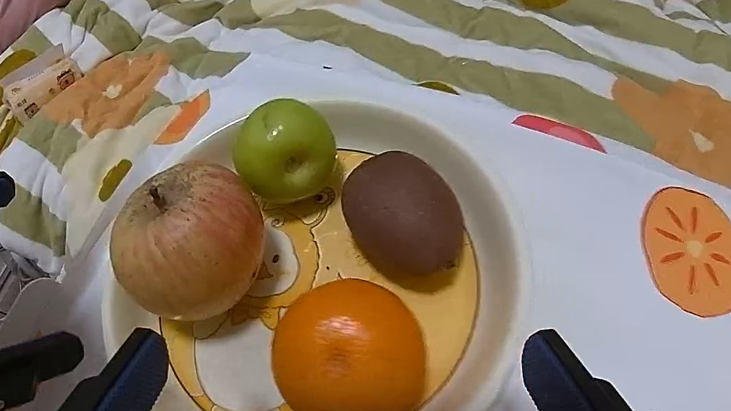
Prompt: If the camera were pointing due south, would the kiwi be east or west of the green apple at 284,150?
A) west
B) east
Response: A

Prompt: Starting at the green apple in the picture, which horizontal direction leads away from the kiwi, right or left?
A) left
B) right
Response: A

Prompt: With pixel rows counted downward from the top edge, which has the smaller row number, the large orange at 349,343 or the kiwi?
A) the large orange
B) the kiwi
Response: B

